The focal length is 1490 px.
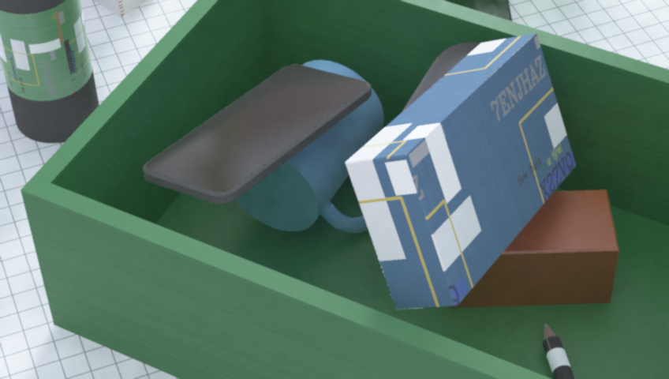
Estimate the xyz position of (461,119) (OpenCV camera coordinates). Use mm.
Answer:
(69, -38, 799)

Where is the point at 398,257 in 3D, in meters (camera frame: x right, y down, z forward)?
(0.034, 0.036, 0.779)

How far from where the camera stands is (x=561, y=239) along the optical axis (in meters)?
0.89

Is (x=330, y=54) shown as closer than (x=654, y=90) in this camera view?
No

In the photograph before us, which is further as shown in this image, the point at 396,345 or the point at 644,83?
the point at 644,83

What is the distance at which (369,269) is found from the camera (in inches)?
37.24

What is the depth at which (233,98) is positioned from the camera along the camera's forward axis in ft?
3.35

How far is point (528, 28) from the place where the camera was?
3.043 feet

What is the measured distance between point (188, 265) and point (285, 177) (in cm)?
12.8

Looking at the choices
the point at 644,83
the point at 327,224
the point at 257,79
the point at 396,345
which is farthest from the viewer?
the point at 257,79

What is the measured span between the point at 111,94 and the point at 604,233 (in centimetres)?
30.8

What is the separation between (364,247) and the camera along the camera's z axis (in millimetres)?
959

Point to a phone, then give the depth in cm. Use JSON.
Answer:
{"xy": [256, 133], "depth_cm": 88.5}

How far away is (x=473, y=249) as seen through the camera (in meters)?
0.80

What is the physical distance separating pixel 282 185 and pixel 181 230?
0.299 feet

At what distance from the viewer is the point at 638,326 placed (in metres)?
0.91

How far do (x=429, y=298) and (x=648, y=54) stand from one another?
15.41 inches

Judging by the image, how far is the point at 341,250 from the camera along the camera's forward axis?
95.8 cm
